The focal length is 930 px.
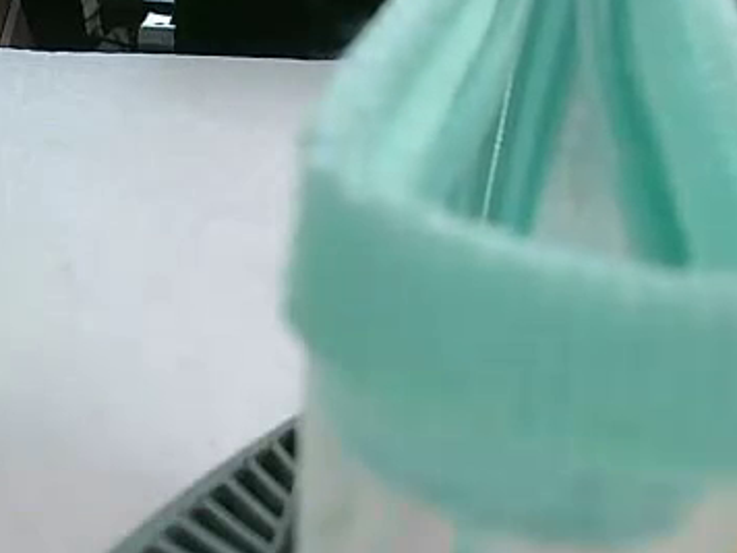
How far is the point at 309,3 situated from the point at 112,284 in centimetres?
34.7

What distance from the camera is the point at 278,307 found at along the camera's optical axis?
0.34 m

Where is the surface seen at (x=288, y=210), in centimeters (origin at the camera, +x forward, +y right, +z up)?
(38.3, -3.3, 2.7)

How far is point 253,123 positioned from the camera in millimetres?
428

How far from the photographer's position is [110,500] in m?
0.28

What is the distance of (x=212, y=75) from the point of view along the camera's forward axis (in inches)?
17.85

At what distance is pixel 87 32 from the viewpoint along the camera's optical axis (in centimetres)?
153.2

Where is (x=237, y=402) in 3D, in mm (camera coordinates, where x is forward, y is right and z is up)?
(311, -43, -41)

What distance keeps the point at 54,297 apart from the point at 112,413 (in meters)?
0.06

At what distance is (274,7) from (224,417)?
0.41 meters

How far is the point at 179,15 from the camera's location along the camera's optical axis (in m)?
0.67

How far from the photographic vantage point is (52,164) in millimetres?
395

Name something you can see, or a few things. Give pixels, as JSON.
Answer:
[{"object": "pouch", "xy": [574, 365]}]

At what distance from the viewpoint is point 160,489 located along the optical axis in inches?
11.21

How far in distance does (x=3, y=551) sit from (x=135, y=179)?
170mm
